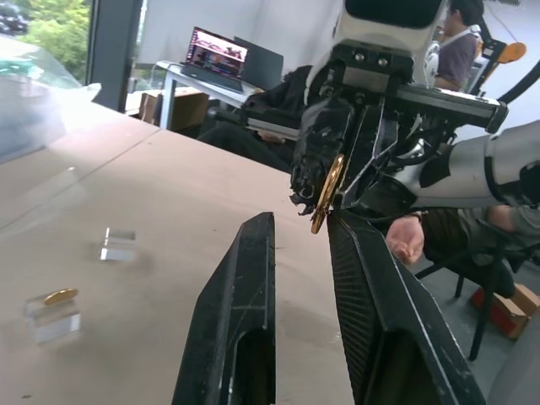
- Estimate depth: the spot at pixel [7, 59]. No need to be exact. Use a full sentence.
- Measured from the camera, the spot at pixel [7, 59] is 36 centimeters away.
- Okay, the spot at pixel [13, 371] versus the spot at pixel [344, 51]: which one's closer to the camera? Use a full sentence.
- Looking at the spot at pixel [13, 371] and the spot at pixel [344, 51], what sits nearer the lens is the spot at pixel [344, 51].
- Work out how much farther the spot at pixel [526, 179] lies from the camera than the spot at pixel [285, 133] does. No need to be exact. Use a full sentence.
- The difference in camera distance, the spot at pixel [526, 179] minus the spot at pixel [285, 133], is 8 centimeters.
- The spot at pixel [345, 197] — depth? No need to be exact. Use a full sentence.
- In this image, the depth of the spot at pixel [345, 197] is roughly 10 centimeters.
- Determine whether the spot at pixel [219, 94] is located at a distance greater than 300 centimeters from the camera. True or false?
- False
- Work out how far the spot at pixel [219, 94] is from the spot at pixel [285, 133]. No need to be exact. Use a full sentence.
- Measured point to point, the spot at pixel [219, 94] and the spot at pixel [285, 133] are 127 centimeters apart.
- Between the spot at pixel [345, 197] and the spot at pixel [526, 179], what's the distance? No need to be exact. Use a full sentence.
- The vector from the spot at pixel [345, 197] to the spot at pixel [526, 179] has a length of 25 centimeters.
